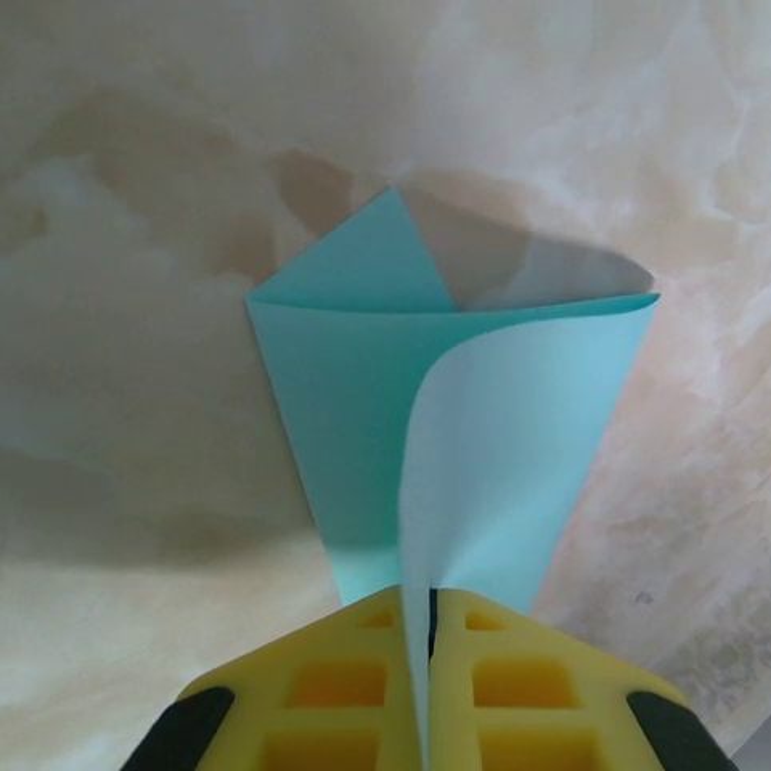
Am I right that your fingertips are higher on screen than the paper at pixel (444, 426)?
no
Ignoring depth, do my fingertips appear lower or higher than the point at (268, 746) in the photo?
higher
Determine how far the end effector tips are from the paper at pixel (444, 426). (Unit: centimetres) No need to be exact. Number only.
3
